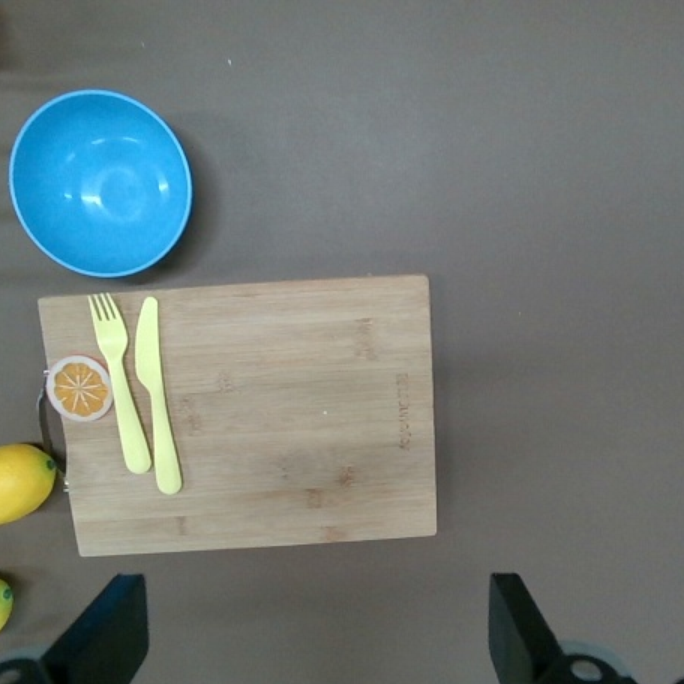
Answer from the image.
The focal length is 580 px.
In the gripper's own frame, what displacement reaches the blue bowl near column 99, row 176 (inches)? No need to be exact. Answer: left by 8 / up by 7 / forward by 12
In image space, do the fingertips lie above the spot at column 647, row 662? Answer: Yes.
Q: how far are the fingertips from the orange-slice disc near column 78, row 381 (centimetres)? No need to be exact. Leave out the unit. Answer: 40
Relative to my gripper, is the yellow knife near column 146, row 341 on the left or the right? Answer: left
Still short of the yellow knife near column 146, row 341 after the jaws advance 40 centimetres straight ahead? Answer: No.
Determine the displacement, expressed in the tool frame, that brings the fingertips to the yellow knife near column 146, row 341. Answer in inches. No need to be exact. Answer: left by 7 / up by 2 / forward by 13
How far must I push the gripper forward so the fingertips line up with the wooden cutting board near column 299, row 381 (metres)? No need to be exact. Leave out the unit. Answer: 0.34
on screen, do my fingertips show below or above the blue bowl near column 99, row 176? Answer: Below.
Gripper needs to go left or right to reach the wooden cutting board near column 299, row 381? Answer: left
